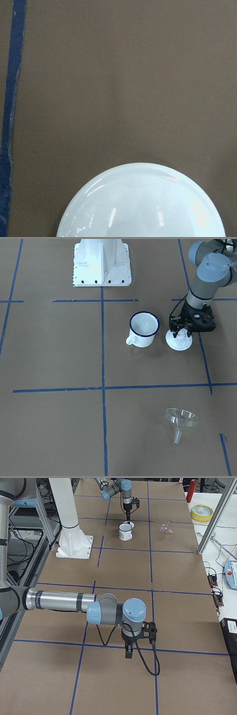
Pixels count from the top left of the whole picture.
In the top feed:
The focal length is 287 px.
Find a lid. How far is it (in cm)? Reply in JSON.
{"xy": [139, 207], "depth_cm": 19.2}
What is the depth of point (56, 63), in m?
0.204
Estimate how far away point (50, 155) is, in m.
0.197
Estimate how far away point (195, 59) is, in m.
0.207
